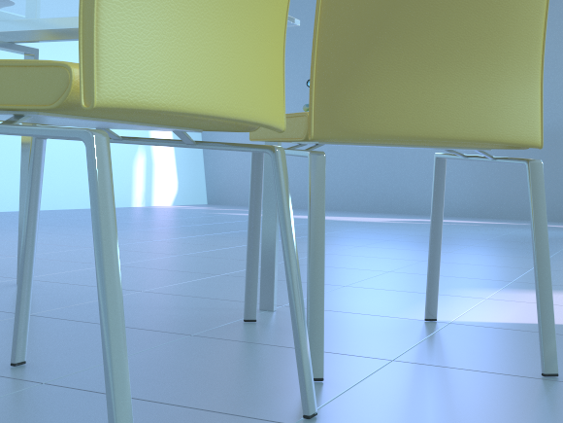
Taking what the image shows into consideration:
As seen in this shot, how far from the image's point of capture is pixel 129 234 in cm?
359

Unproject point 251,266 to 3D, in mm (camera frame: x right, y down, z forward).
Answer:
(-55, 102, 1607)

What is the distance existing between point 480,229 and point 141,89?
13.7ft

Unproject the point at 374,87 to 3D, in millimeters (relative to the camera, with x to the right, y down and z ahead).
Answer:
(131, -176, 1215)

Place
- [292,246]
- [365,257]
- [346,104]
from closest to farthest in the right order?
[292,246]
[346,104]
[365,257]

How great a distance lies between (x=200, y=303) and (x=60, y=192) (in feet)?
12.4

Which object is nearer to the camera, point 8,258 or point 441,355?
point 441,355

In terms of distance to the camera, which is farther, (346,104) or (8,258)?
(8,258)

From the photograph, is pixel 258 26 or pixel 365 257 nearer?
pixel 258 26

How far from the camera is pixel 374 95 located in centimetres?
122

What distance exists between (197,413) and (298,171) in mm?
5656

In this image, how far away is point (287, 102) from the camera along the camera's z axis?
6653 mm

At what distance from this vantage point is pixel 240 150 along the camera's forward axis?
1023 millimetres

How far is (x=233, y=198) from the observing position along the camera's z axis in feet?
22.5

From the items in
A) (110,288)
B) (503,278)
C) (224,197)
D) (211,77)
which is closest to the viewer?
(110,288)

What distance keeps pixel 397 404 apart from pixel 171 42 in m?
0.56

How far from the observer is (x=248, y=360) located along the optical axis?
1.30 meters

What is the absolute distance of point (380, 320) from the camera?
1.70 meters

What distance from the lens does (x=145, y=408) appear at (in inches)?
40.3

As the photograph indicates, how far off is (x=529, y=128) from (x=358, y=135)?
10.5 inches

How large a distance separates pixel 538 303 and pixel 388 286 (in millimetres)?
952

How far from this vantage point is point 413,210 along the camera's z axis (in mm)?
6279

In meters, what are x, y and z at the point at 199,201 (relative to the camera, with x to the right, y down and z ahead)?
(-0.65, -0.08, 6.86)
